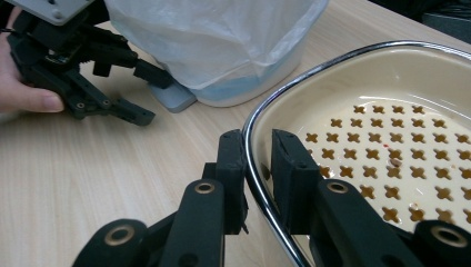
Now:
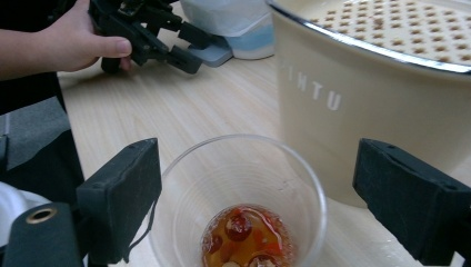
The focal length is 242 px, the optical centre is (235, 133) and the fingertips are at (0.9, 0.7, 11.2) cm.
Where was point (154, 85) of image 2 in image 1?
[103, 131]
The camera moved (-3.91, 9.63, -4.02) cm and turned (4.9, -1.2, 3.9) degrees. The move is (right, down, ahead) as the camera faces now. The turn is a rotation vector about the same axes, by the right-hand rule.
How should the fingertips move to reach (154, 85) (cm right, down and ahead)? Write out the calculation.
Match in image 1: (103, 131)
Lens distortion: small
With the camera's turn undone = (103, 131) rotated by (-4.9, 1.2, -3.9) degrees = (110, 160)
Parallax in y = 160 - 85 = 75 px
Pixels from centre = 160 - 133 = 27 px
Depth = (focal length * move down - pixels from centre * move ahead) / parallax = (242 * 9.63 - 27 * (-4.02)) / 75 = (2330.46 - (-108.54)) / 75 = 2439 / 75 = 32.5 cm
Right of the camera = (x - centre x) * depth / focal length = (154 - 235) * 32.5 / 242 = -10.9 cm
Down from the camera = (y - centre y) * depth / focal length = (85 - 133) * 32.5 / 242 = -6.4 cm
From the fingertips = (right, down, depth) - fingertips = (-10.9, -6.4, 32.5) - (0.9, 0.7, 11.2) = (-11.8, -7.1, 21.3) cm
Would the fingertips close on that exact spot? no
